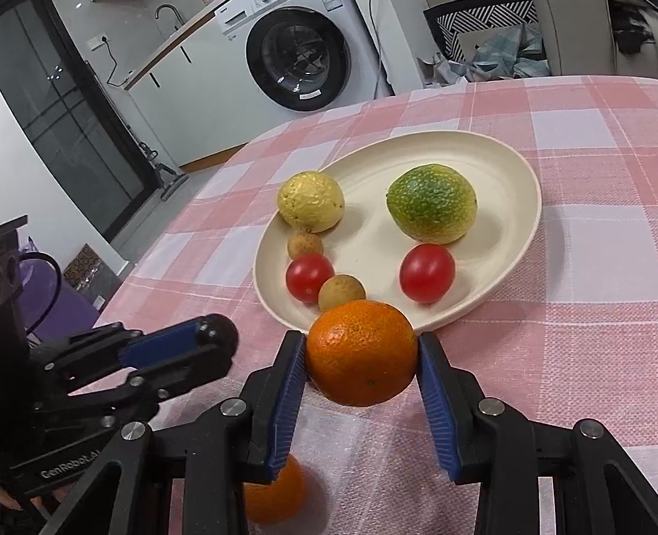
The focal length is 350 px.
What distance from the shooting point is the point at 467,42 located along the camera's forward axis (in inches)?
50.85

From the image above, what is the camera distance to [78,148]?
5.707ft

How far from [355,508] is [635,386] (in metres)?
0.14

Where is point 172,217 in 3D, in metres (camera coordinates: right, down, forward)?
(-0.937, -0.292, 1.885)

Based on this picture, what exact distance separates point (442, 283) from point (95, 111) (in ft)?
8.35

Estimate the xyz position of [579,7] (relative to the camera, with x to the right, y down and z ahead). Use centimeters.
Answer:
(62.1, -67.1, 50.1)

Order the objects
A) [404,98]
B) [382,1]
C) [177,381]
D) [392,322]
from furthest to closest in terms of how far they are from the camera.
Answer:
[382,1] → [404,98] → [177,381] → [392,322]

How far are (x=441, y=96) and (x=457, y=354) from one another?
335 mm

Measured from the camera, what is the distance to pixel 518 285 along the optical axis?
163 millimetres

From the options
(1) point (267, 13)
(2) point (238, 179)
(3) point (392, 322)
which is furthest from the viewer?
(1) point (267, 13)

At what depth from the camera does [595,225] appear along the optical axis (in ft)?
0.52

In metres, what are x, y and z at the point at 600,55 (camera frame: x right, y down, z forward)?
(0.721, -0.579, 0.573)

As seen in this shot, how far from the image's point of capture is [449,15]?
1223 mm

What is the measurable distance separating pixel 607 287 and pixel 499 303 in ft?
0.20

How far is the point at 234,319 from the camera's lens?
0.25 meters

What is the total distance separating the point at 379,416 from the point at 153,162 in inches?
98.88

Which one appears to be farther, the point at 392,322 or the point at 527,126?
the point at 527,126

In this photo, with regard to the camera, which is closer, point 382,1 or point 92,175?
point 382,1

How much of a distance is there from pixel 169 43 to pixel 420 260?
2007 millimetres

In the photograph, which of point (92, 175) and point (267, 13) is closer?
point (267, 13)

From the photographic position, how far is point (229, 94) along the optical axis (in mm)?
1592

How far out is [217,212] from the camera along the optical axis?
16.08 inches

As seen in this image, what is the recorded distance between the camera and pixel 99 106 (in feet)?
5.79
